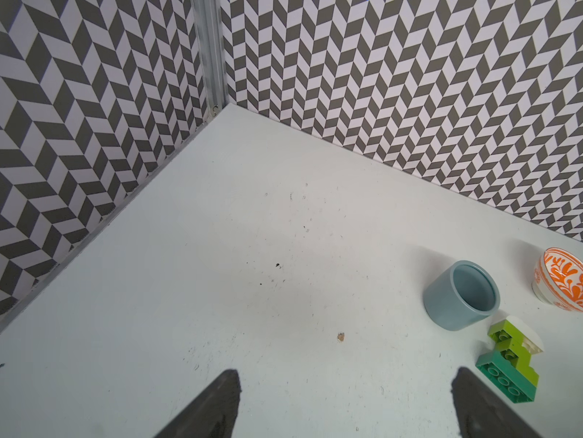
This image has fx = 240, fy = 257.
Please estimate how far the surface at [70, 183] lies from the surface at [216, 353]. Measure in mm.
271 millimetres
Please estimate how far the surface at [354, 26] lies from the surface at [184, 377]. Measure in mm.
535 millimetres
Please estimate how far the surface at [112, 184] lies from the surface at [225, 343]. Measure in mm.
286 millimetres
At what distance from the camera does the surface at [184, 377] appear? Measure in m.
0.272 metres
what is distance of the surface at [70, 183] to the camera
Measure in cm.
36.0 centimetres
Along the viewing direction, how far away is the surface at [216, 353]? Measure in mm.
288 millimetres
